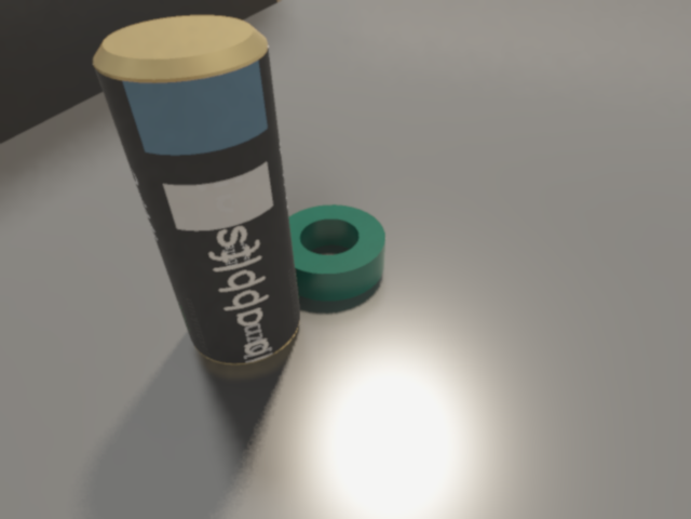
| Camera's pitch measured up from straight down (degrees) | 49° |
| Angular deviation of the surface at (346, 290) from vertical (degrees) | 0° |
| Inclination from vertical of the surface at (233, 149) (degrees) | 0° |
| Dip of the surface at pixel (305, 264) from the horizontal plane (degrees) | 1° |
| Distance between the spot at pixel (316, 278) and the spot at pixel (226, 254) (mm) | 72 mm |
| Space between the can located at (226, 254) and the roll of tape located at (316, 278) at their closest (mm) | 5 mm |
